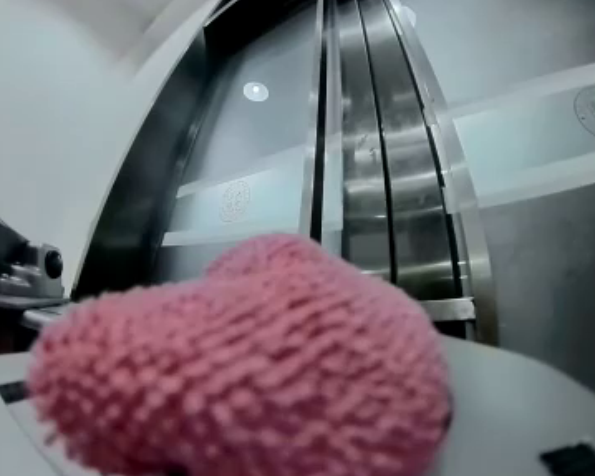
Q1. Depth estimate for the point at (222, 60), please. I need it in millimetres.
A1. 1218 millimetres

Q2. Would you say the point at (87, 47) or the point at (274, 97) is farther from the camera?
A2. the point at (87, 47)

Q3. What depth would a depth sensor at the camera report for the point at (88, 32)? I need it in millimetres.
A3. 2513 millimetres

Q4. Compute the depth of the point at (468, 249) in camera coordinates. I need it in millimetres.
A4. 271 millimetres

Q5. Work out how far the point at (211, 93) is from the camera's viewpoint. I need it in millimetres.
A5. 1111 millimetres

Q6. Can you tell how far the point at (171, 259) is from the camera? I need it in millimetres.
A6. 809 millimetres

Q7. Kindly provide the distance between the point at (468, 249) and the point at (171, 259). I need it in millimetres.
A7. 828 millimetres

